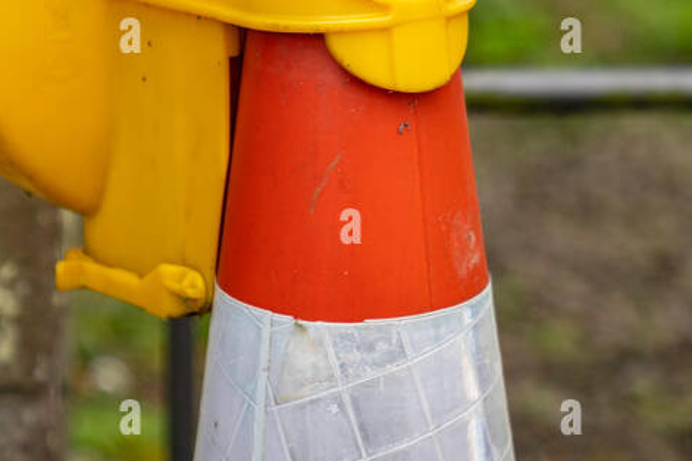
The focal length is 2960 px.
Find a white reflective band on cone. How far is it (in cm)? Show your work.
Location: (354, 401)
Endpoints: (202, 401), (504, 401)
Apparent size = 504 - 202 = 302 px
Real size ≈ 14.1 cm
Distance from the camera = focal length × real size / apparent size = 2960 × 14.1 / 302 = 138.2 cm
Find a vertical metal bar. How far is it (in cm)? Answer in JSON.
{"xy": [181, 401], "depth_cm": 190.4}
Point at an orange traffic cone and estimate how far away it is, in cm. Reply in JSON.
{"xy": [350, 219], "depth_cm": 137.0}
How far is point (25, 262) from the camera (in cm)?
184.1
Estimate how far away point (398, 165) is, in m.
1.376
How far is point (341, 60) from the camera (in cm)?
136.0
